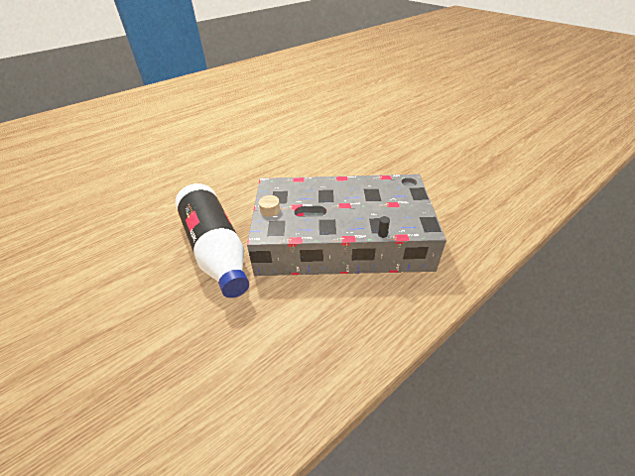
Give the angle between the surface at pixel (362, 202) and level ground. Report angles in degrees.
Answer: 0
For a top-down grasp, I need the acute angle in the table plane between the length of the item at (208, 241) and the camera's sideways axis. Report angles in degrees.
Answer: 62
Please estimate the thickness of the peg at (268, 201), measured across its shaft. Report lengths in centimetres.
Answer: 2.4
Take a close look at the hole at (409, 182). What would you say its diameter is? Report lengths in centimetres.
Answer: 2.0
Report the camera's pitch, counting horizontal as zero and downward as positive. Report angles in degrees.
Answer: 44
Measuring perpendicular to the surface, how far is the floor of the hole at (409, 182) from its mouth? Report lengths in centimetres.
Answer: 0.7
